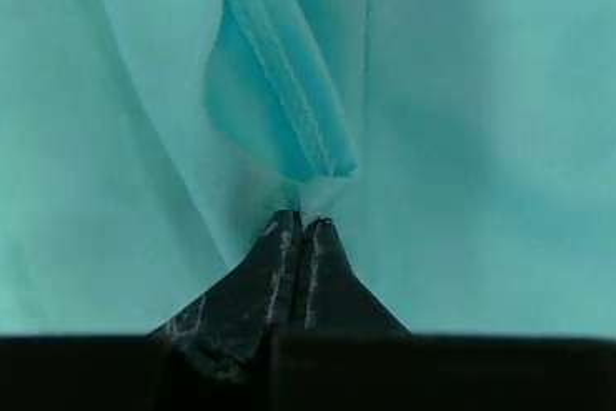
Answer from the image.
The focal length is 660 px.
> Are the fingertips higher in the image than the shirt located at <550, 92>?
no
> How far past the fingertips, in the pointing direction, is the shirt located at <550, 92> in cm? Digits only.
4.6
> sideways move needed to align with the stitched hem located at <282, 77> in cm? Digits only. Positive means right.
-0.7
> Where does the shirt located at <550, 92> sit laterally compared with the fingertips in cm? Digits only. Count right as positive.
6.5
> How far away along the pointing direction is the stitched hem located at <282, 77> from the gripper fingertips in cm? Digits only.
4.5
